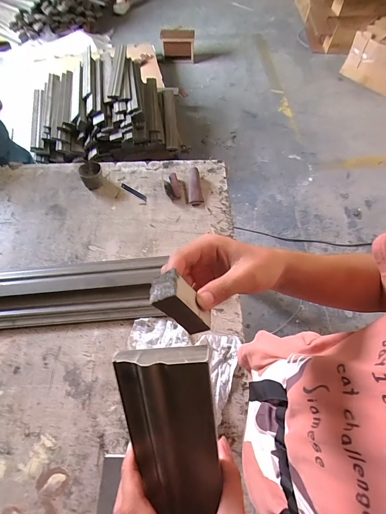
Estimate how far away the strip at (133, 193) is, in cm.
82.2
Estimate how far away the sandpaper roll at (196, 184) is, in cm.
80.8
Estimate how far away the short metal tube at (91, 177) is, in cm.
81.0
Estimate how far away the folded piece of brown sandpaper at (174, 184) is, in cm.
81.4
